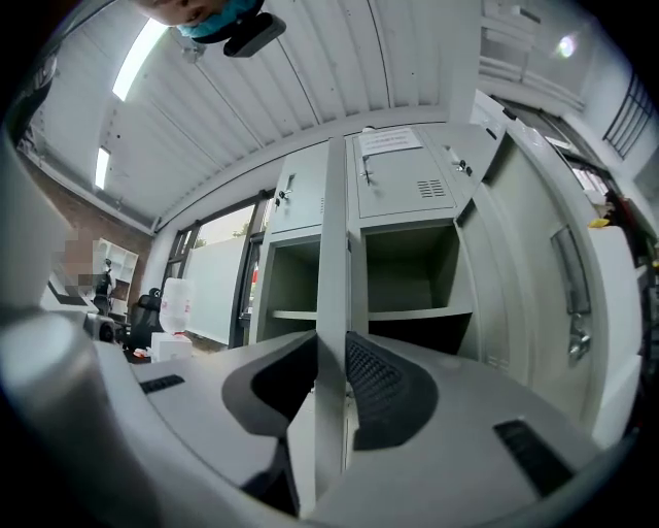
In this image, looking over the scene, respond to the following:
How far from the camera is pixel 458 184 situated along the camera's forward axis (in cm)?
35.1

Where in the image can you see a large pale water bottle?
[174, 300]

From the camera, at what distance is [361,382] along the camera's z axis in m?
0.086

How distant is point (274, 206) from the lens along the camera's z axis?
0.545 meters

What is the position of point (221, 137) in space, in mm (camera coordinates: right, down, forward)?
(-1342, -1458, 1360)

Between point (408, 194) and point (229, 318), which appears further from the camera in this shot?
point (229, 318)

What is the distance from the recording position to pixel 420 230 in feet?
1.421

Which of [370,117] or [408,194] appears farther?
[370,117]

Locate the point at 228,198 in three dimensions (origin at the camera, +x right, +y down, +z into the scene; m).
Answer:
(-1.559, -0.890, 1.979)

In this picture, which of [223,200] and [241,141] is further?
[223,200]

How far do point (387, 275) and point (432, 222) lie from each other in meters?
0.425

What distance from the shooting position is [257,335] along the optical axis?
394mm

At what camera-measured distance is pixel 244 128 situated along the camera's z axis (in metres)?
1.317

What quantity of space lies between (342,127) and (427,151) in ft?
3.991

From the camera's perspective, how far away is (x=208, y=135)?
50.51 inches

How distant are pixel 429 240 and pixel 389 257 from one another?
0.672 ft

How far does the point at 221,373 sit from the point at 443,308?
410 millimetres

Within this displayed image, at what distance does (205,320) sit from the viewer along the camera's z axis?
1.512 m
